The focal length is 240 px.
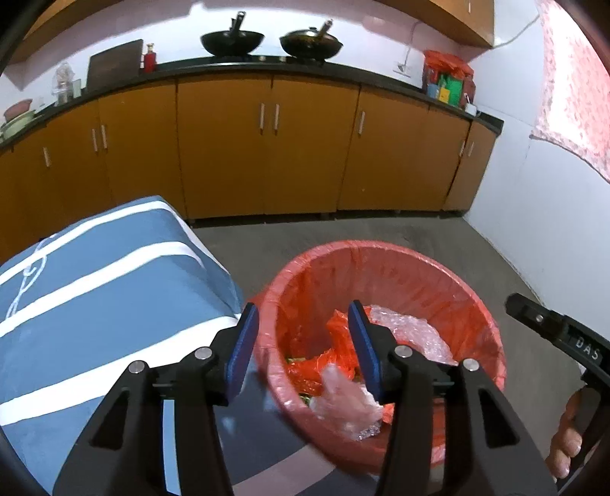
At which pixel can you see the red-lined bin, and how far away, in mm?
(381, 254), 313 mm

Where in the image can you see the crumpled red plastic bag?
(337, 336)

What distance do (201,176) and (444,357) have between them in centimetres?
102.6

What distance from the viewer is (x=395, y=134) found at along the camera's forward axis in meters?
0.992

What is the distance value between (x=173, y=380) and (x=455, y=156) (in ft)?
5.103

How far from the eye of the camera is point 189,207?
0.995 m

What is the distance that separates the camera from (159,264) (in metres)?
0.227

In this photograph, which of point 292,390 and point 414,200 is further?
point 414,200

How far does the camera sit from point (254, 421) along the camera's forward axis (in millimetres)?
129

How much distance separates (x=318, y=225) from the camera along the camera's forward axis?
1.218 metres

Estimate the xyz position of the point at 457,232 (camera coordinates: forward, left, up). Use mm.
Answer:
(1359, -1040, 108)

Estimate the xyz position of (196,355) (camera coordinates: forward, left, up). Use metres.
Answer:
(0.072, 0.039, -0.039)

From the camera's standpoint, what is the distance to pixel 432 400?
4.9cm

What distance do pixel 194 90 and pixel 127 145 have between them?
366mm

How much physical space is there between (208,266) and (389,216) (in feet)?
4.010

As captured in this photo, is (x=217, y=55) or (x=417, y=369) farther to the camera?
(x=217, y=55)

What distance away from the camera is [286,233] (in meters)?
1.141

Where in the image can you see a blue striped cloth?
[95, 290]

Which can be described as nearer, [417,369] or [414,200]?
[417,369]

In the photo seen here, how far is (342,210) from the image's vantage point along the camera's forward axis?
4.033 ft
